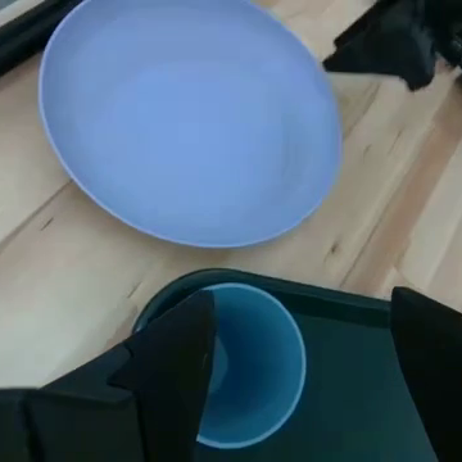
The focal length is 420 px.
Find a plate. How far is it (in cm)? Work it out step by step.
Position in the image: (190, 117)
Edges: (44, 123), (339, 123)
Apparent size = 339 - 44 = 295 px
True size ≈ 25.2 cm
Depth = focal length × true size / apparent size = 420 × 25.2 / 295 = 35.9 cm
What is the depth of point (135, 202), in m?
0.332
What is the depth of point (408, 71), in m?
0.322
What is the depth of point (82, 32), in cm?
33.6
